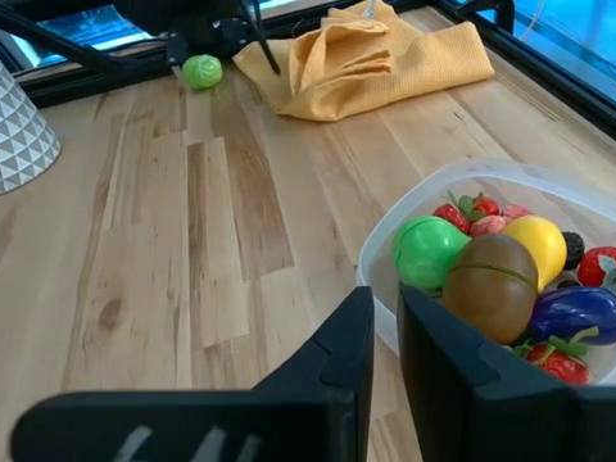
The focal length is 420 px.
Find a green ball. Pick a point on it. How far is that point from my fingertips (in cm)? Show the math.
Where the fingertips would meet: at (392, 306), depth ≈ 10.9 cm
Green ball: at (202, 66), depth ≈ 57.3 cm
Forward = object depth - fingertip depth = 57.3 - 10.9 = 46.4 cm
Right of the fingertips ≈ -21.6 cm
Down from the fingertips ≈ -25.0 cm
Distance = √(forward² + right² + down²) = √(46.4² + (-21.6)² + (-25.0)²) = 57.0 cm
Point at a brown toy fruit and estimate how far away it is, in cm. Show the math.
Location: (489, 290)
Edges: (455, 265), (533, 304)
Apparent size = √((533 - 455)² + (304 - 265)²) = 87 px
Physical size ≈ 4.6 cm
Depth = focal length · physical size / apparent size = 420 · 4.6 / 87 = 22.2 cm
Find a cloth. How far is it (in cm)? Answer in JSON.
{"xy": [363, 63], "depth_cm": 46.1}
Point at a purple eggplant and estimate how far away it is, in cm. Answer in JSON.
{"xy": [575, 308], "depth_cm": 24.2}
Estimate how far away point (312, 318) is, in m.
0.307
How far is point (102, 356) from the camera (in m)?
0.311
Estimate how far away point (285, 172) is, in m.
0.432
